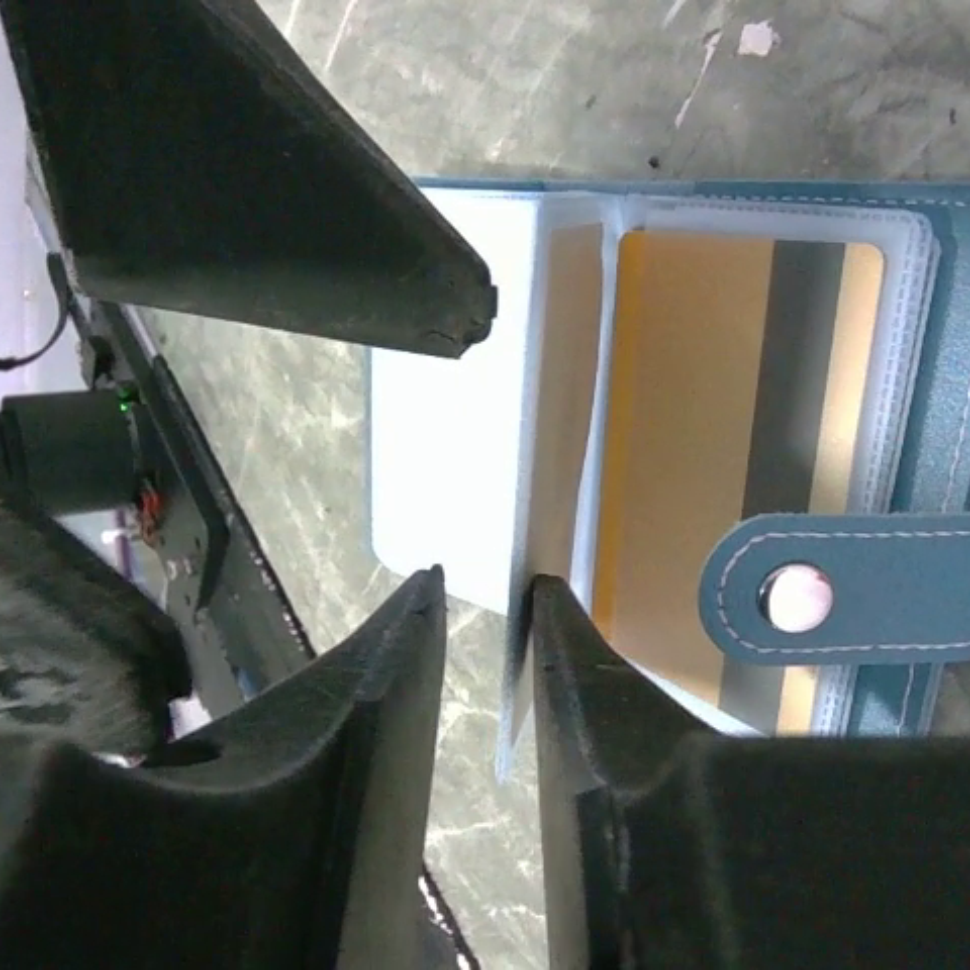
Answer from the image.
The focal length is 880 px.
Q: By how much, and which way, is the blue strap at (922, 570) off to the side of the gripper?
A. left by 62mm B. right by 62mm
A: B
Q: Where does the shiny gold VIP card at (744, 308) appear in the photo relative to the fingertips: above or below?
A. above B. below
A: A
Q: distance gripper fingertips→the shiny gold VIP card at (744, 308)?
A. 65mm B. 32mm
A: A
